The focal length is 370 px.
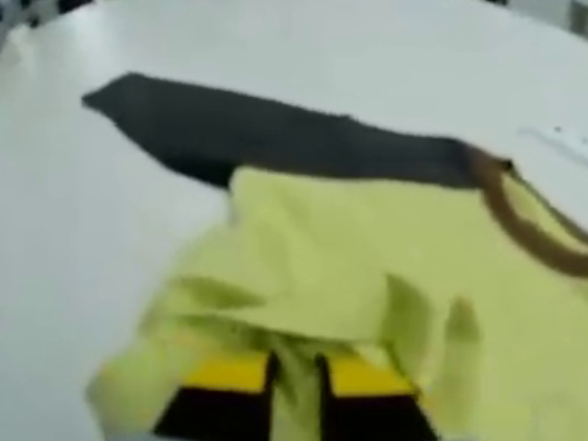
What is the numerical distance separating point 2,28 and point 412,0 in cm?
578.2

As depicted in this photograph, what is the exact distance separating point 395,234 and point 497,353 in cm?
9.5

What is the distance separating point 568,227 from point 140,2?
123.8 cm

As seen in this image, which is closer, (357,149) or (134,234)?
(134,234)

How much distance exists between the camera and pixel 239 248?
6.53 inches

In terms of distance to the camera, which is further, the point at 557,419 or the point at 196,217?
the point at 196,217

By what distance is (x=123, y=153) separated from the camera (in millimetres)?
303

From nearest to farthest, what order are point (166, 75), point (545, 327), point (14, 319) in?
point (545, 327)
point (14, 319)
point (166, 75)

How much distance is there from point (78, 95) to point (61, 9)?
4.837 metres

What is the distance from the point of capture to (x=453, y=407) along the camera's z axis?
0.111 meters

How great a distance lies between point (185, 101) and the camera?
1.190 ft

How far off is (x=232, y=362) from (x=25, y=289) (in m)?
0.188

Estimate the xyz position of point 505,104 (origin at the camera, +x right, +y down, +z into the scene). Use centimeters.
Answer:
(23.6, -12.3, 33.8)

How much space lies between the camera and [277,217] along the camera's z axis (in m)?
0.218

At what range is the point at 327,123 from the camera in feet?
1.020

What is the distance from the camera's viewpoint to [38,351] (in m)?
0.166

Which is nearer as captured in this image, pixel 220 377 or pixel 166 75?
pixel 220 377

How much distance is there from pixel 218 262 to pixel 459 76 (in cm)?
38.4

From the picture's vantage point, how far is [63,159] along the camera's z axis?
11.92 inches

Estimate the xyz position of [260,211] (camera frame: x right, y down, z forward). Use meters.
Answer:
(-0.020, -0.005, 0.213)

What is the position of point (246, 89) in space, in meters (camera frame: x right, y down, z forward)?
(-0.053, -0.144, 0.379)

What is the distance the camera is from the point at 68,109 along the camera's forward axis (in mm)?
387

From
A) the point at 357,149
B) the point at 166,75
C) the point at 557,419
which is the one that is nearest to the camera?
the point at 557,419
